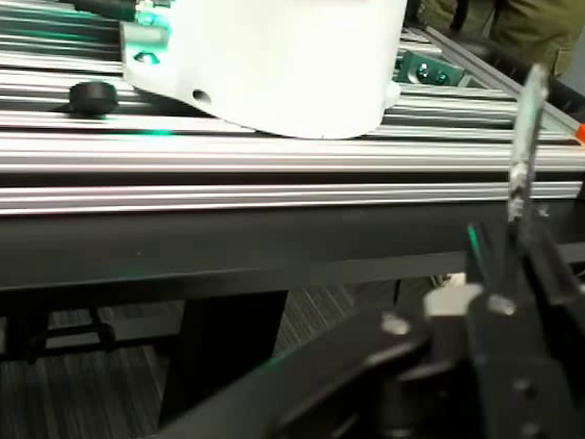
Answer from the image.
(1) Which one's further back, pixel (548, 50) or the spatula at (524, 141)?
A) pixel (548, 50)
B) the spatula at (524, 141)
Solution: A
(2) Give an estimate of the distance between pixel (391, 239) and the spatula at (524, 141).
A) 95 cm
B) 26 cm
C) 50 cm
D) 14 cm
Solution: B
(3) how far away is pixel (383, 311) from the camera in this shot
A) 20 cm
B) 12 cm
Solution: B
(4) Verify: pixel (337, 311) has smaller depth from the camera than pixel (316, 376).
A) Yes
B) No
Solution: B
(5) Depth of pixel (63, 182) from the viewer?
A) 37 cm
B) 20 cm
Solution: A
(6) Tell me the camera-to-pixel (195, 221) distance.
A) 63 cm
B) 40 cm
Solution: B
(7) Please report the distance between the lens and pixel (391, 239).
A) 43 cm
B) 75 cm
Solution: A
